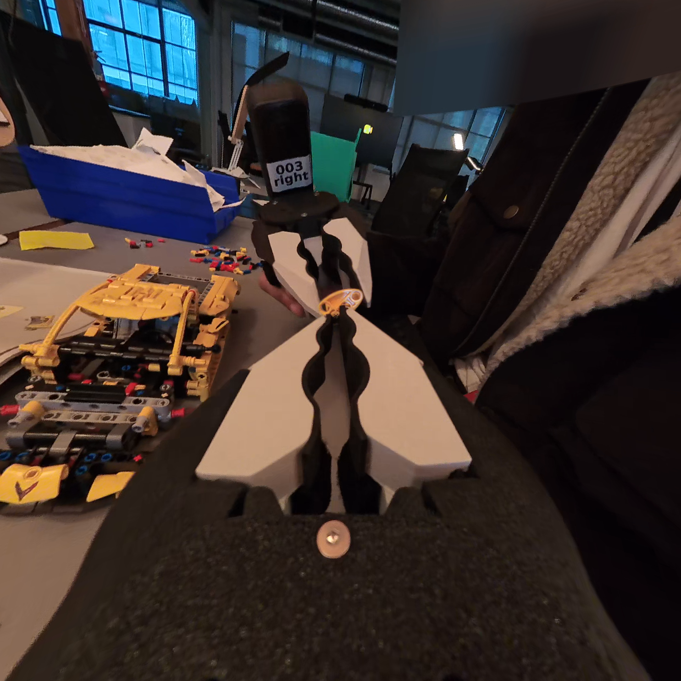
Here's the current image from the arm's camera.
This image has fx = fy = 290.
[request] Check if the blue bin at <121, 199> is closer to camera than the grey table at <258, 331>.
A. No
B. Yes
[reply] A
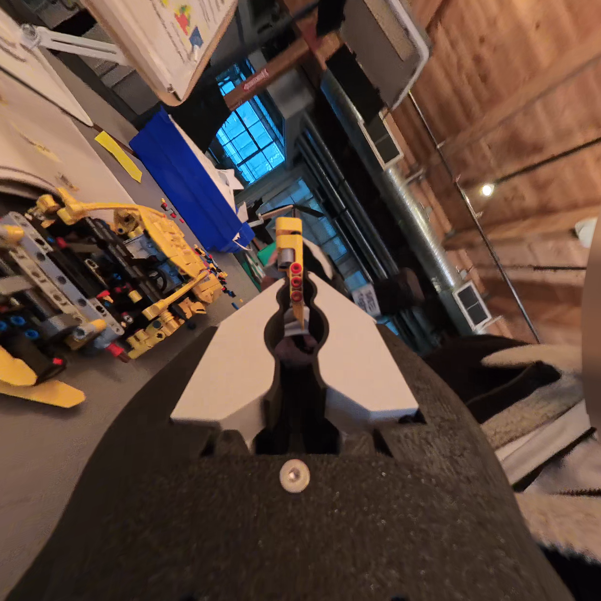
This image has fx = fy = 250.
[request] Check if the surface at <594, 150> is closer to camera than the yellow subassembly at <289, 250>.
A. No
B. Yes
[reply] A
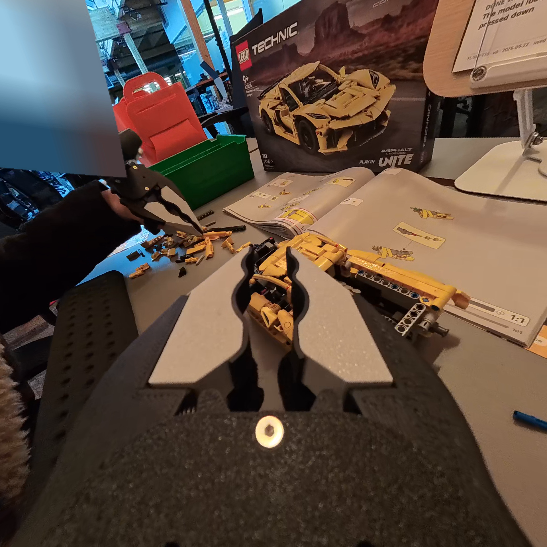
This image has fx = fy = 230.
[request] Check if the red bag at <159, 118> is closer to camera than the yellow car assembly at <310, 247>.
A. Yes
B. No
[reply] B
